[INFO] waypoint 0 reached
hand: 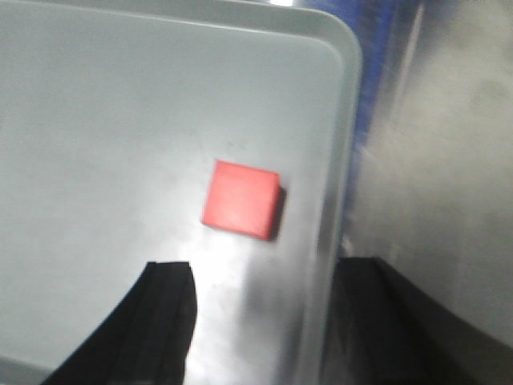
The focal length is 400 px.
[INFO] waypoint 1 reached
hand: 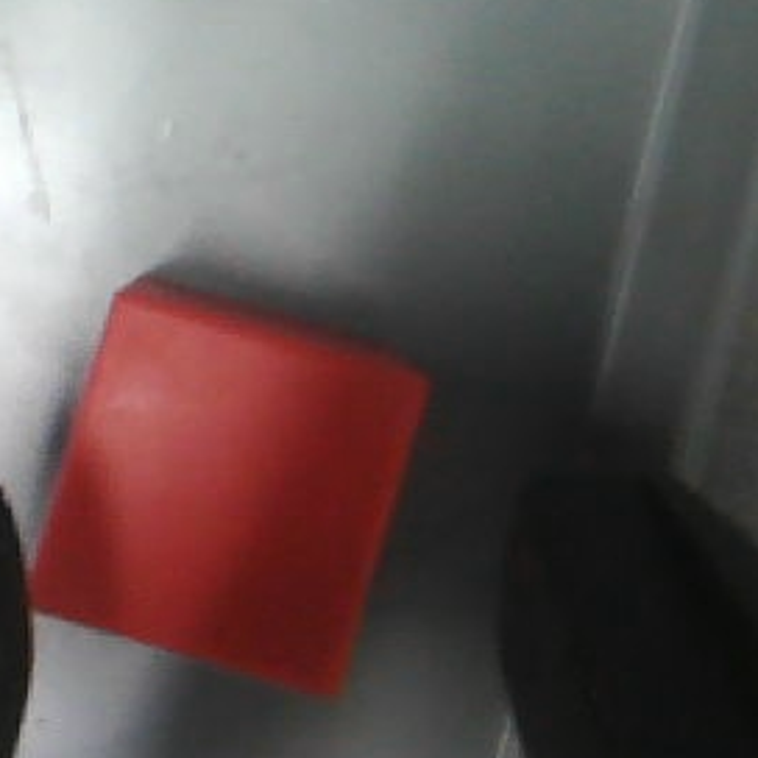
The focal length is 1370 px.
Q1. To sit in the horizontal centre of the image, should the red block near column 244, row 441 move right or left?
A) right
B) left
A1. A

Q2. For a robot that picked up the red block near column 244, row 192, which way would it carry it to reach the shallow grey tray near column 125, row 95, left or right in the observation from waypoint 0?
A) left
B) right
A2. A

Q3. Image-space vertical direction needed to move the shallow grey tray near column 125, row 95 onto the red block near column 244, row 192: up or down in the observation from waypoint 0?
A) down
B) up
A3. A

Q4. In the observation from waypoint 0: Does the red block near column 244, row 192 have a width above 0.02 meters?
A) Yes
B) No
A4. A

